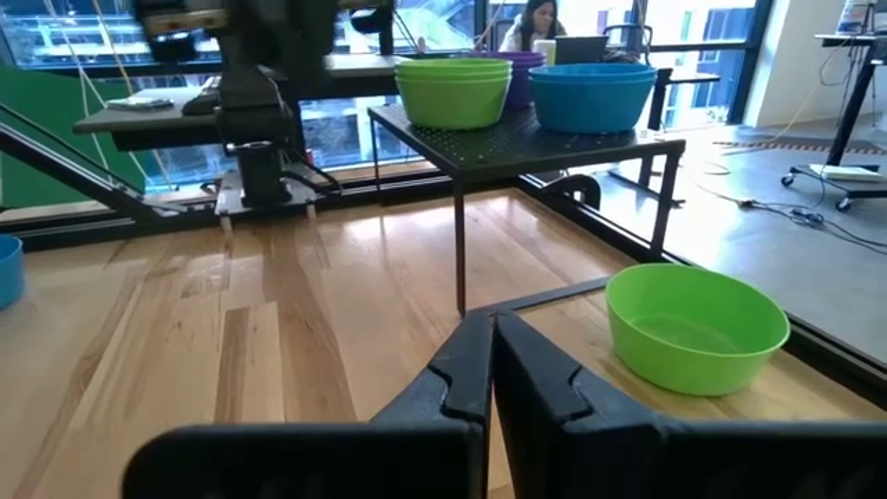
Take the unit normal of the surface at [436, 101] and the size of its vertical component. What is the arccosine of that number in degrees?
Around 82°
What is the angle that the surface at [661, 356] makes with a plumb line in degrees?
Around 14°
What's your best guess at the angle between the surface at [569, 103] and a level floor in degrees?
Around 77°
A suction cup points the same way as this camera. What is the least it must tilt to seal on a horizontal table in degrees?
Around 64°
